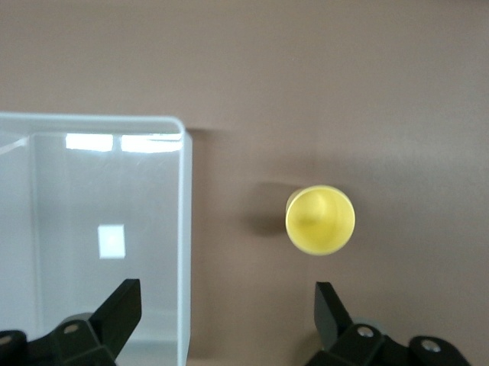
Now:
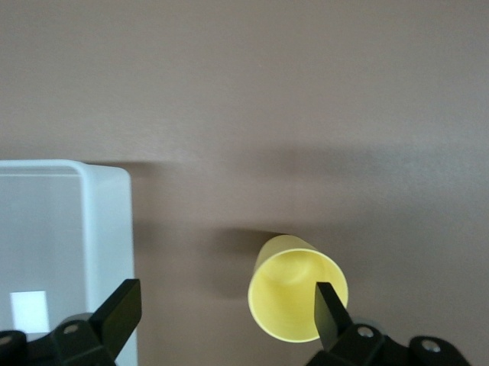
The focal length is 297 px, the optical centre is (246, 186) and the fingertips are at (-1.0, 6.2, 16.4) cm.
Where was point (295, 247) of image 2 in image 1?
[317, 186]
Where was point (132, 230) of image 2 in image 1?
[191, 183]
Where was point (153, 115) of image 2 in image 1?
[210, 93]
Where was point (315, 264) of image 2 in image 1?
[330, 204]
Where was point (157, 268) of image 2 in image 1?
[208, 213]
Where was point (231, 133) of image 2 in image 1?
[269, 110]
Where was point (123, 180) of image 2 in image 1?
[189, 141]
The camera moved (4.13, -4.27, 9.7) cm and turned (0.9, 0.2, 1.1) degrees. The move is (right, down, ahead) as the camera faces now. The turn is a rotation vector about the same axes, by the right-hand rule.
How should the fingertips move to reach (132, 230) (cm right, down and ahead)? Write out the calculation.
Same point in image 1: (191, 183)
Lens distortion: small
Without the rotation = (191, 183) rotated by (-0.9, -0.2, -1.1) degrees = (190, 189)
Parallax in x = 190 - 132 = 58 px
Pixels from centre = 190 - 246 = -56 px
Depth = (focal length * move right - pixels from centre * move ahead) / parallax = (297 * 4.13 - (-56) * 9.7) / 58 = (1226.61 - (-543.2)) / 58 = 1769.81 / 58 = 30.5 cm
Right of the camera = (x - centre x) * depth / focal length = (132 - 246) * 30.5 / 297 = -11.7 cm
Down from the camera = (y - centre y) * depth / focal length = (230 - 186) * 30.5 / 297 = 4.5 cm
Offset = (right, down, depth) - fingertips = (-11.7, 4.5, 30.5) - (-1.0, 6.2, 16.4) = (-10.7, -1.7, 14.1) cm
Would the fingertips close on that exact spot? no
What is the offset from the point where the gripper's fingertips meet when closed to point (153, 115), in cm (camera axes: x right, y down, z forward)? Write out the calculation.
Same point in image 1: (210, 93)
Lens distortion: small
Without the rotation = (210, 93) rotated by (-0.9, -0.2, -1.1) degrees = (207, 99)
Parallax in x = 207 - 153 = 54 px
Pixels from centre = 207 - 246 = -39 px
Depth = (focal length * move right - pixels from centre * move ahead) / parallax = (297 * 4.13 - (-39) * 9.7) / 54 = (1226.61 - (-378.3)) / 54 = 1604.91 / 54 = 29.7 cm
Right of the camera ≈ -9.5 cm
Down from the camera ≈ -7.2 cm
Offset = (right, down, depth) - fingertips = (-9.5, -7.2, 29.7) - (-1.0, 6.2, 16.4) = (-8.5, -13.4, 13.3) cm
Would the fingertips close on that exact spot? no
